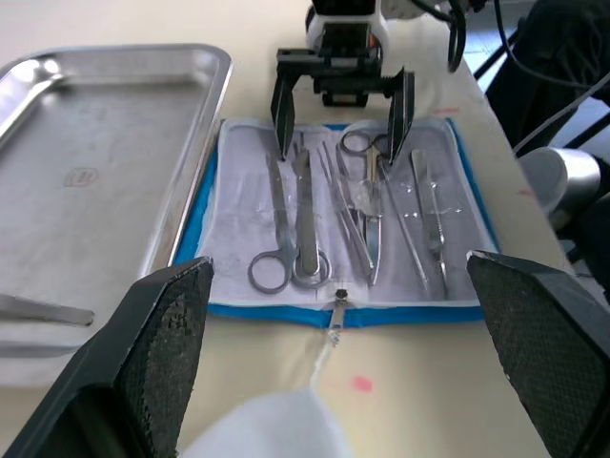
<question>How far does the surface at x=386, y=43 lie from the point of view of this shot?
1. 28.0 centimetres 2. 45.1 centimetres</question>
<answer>1</answer>
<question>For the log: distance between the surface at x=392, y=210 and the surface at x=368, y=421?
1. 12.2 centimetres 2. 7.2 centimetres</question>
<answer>1</answer>
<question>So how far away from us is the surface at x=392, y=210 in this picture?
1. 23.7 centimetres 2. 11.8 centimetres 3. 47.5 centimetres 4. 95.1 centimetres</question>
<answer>1</answer>
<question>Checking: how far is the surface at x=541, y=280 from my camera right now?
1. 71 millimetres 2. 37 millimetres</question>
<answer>1</answer>
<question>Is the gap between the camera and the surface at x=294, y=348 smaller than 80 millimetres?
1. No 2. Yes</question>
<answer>1</answer>
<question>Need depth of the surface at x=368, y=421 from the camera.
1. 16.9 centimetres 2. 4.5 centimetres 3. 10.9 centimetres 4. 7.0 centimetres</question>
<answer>1</answer>
